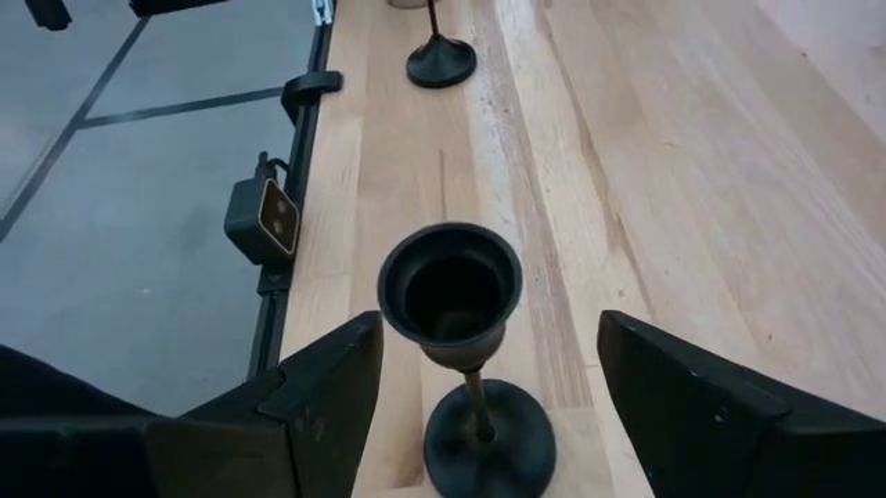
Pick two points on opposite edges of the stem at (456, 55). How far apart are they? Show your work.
Physical size ≈ 5.3 cm
Endpoints: (425, 43), (477, 63)
Apparent size = √((477 - 425)² + (63 - 43)²) = 56 px
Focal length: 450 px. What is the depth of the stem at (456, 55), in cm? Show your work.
Distance = focal length · physical size / apparent size = 450 · 5.3 / 56 = 42.6 cm
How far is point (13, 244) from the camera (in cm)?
178.7
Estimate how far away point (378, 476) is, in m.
0.24
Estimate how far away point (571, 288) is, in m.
0.28
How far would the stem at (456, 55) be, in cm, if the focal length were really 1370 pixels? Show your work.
Distance = focal length · physical size / apparent size = 1370 · 5.3 / 56 = 129.7 cm
